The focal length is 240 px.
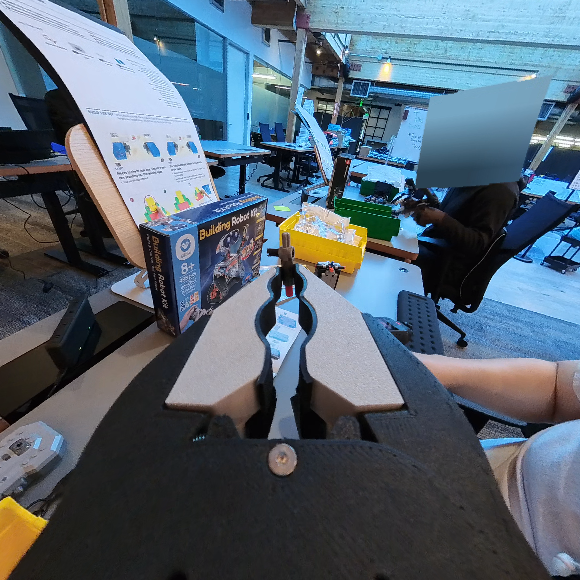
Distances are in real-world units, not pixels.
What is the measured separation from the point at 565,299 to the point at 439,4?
5.336m

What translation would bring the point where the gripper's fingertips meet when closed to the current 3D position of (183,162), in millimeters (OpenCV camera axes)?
(-238, -271, 392)

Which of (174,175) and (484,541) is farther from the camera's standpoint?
(174,175)

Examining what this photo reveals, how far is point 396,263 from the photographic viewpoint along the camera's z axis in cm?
93.6

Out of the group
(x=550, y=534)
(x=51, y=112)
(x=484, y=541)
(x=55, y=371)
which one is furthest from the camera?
(x=51, y=112)

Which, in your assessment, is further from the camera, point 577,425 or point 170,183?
point 170,183

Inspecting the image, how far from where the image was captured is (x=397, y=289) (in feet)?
2.540

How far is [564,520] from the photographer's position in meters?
0.258

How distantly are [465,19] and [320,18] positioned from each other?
2660 mm

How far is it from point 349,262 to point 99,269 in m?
1.858

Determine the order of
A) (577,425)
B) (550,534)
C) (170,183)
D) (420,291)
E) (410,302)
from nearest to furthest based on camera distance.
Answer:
(550,534) < (577,425) < (170,183) < (410,302) < (420,291)

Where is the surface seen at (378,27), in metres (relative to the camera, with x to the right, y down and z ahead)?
(1.678, -5.011, 4.637)

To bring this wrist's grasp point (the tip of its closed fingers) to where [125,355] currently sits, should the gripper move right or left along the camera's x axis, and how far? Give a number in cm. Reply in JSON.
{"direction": "left", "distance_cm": 29.5}

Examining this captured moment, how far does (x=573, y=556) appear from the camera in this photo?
0.796ft

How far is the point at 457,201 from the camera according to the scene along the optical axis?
1233 mm

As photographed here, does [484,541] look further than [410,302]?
No

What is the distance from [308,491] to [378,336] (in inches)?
2.08

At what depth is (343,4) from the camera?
471.1cm

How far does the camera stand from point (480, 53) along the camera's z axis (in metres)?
4.852

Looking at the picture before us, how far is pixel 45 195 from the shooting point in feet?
4.933

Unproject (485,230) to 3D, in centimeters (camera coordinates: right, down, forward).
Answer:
(91.9, -27.8, 114.1)

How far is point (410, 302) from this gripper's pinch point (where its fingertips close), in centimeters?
63.4

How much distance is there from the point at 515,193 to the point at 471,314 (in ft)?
4.004

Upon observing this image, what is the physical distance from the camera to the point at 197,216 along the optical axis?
0.437 metres

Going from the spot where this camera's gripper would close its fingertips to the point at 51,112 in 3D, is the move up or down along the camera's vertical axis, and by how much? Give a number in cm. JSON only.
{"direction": "up", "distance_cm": 122.5}

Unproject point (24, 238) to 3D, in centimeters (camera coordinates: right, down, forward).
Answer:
(-222.8, -43.1, 203.8)

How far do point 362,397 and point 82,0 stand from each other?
17.115 ft
